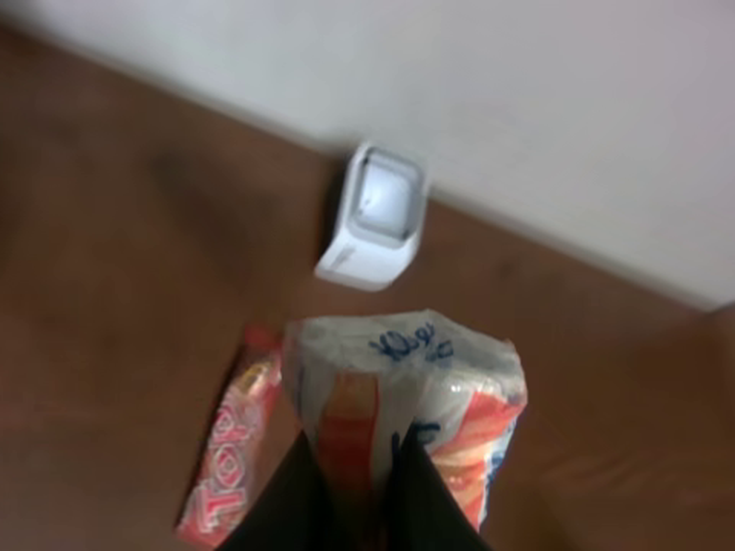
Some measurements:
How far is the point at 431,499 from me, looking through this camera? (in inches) 2.6 inches from the camera.
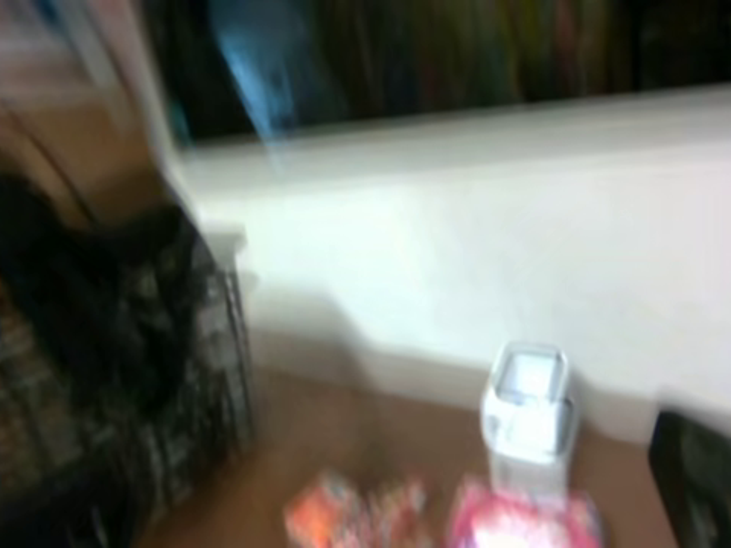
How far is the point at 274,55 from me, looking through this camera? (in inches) 37.3 inches from the camera.
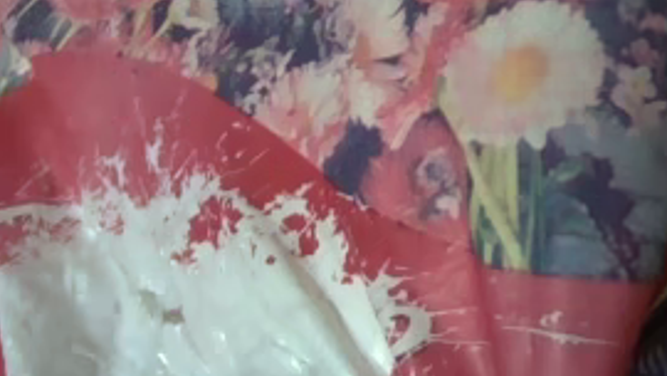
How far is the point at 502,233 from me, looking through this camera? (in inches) 2.8 inches from the camera.
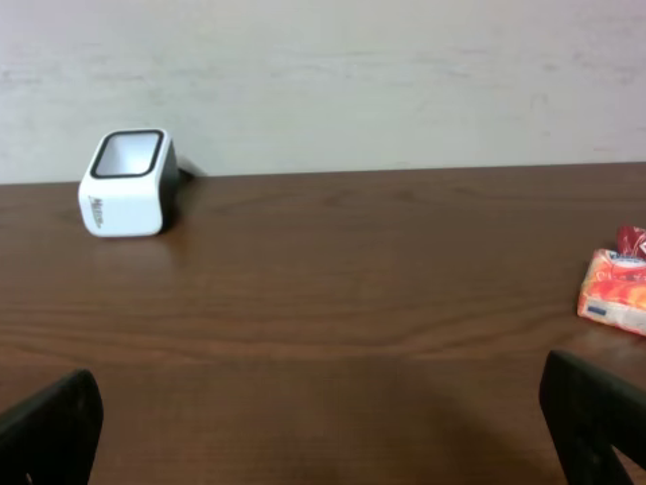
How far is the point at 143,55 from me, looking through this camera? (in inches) 21.4 inches from the camera.
